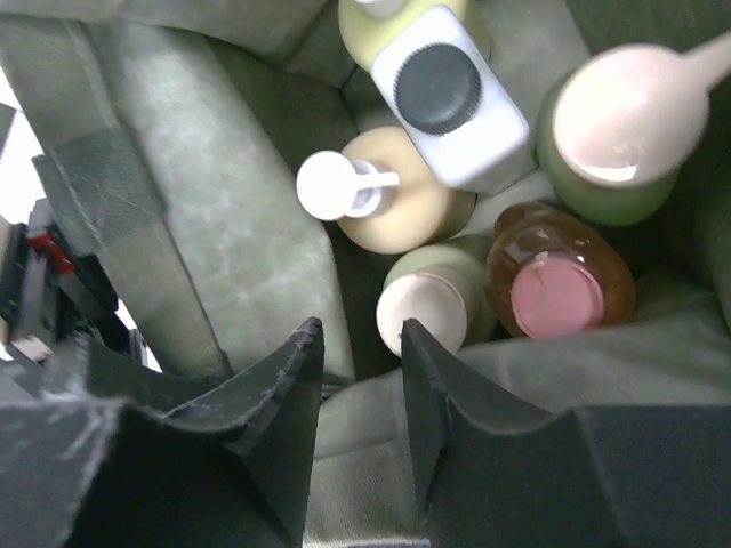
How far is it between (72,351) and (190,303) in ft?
0.23

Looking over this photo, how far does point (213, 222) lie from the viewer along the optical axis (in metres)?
0.19

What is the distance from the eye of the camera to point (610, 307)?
149 millimetres

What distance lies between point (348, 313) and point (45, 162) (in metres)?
0.15

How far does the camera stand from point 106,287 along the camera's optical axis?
193mm

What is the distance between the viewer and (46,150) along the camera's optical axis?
167mm

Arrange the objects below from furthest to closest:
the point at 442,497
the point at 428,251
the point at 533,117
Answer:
the point at 533,117, the point at 428,251, the point at 442,497

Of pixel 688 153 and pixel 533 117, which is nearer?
pixel 688 153

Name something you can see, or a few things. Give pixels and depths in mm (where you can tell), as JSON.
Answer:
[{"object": "yellow-green bottle", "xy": [394, 32]}, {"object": "white square bottle", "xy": [448, 86], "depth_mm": 176}, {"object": "orange bottle", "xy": [557, 281], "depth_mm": 148}, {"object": "beige pump bottle", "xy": [400, 211], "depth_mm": 248}, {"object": "pale green bottle", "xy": [425, 305], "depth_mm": 218}]

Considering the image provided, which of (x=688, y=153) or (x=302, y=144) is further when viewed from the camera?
(x=302, y=144)

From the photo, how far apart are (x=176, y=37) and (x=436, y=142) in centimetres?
12.2

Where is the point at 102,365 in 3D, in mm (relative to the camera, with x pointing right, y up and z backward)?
(-74, -25, -123)

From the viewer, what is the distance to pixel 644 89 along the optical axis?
0.15 metres

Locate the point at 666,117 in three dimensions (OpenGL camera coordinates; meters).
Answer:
(0.099, 0.053, -0.145)

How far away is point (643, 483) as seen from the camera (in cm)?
3.1

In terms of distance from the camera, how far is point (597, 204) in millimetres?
202

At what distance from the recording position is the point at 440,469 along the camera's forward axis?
6.9 cm

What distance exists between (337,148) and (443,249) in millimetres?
131
